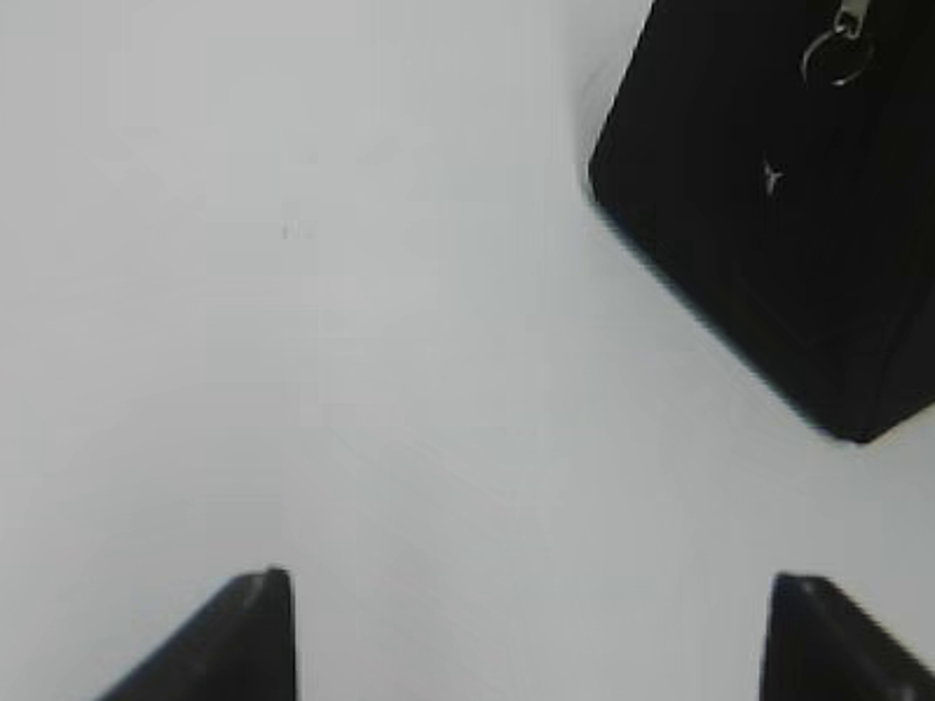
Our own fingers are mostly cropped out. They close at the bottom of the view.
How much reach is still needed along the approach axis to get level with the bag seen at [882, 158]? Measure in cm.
23.8 cm
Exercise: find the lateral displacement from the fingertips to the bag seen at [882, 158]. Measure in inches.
Right 4.1 in
